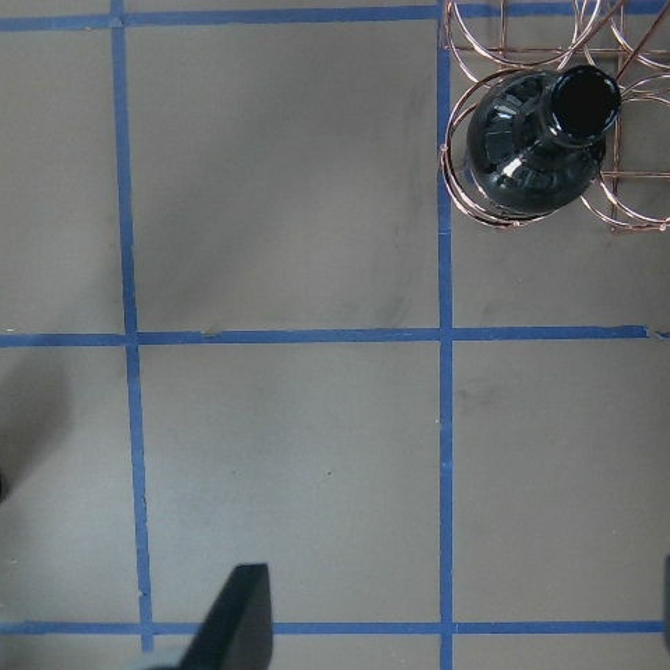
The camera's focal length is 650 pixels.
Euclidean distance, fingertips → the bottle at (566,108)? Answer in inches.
around 6.5 in

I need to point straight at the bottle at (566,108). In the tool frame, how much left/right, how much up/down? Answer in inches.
right by 1.7 in and up by 5.3 in

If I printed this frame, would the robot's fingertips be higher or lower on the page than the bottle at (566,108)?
lower

